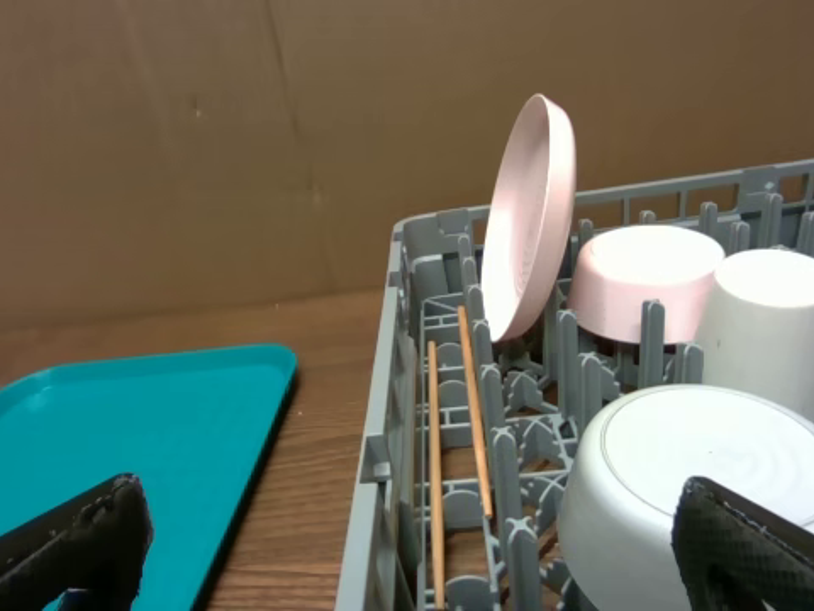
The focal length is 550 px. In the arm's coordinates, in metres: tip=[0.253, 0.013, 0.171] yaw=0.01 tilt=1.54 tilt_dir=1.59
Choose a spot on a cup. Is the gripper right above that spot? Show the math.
Cup: at (780, 331)
Going straight down, the gripper lands: below the picture
Gap right in the picture ≈ 0.172 m
Gap up in the picture ≈ 0.169 m
Picture right, in the arm's axes = (cos(yaw), sin(yaw)) = (cos(0.01), sin(0.01)) = (1.000, 0.010)
Picture up, in the arm's axes = (-sin(yaw), cos(yaw)) = (-0.010, 1.000)
Move = gap right × picture right + gap up × picture up = 0.172 × (1.000, 0.010) + 0.169 × (-0.010, 1.000) = (0.170, 0.171) m
Target = tip + move = (0.253, 0.013) + (0.170, 0.171) = (0.423, 0.184) m
Distance to move = √(0.170² + 0.171²) = 0.241 m
Lined up (within 0.02 m)? 0.241 ≥ 0.02, so no
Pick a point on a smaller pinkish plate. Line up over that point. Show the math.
Smaller pinkish plate: at (650, 270)
Going straight down, the gripper lands: below the picture
Gap right in the picture ≈ 0.145 m
Gap up in the picture ≈ 0.270 m
Picture right, in the arm's axes = (cos(yaw), sin(yaw)) = (cos(0.01), sin(0.01)) = (1.000, 0.010)
Picture up, in the arm's axes = (-sin(yaw), cos(yaw)) = (-0.010, 1.000)
Move = gap right × picture right + gap up × picture up = 0.145 × (1.000, 0.010) + 0.270 × (-0.010, 1.000) = (0.142, 0.271) m
Target = tip + move = (0.253, 0.013) + (0.142, 0.271) = (0.395, 0.284) m
Distance to move = √(0.142² + 0.271²) = 0.306 m
Lined up before moving (within 0.02 m)? 0.306 ≥ 0.02, so no
